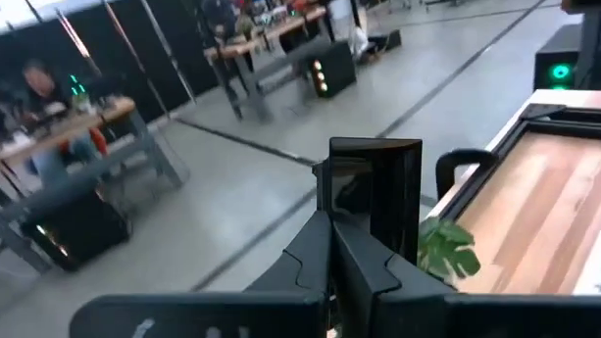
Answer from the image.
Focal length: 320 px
Operator: Need depth of the surface at (297, 228) from the camera. I need it in m.
Robot: 1.90 metres.
Operator: The surface at (321, 28) and the surface at (68, 126): which is further from the camera?
Robot: The surface at (321, 28).
Operator: Which is closest to the camera between the surface at (461, 41) and the surface at (204, 110)?
Robot: The surface at (461, 41).
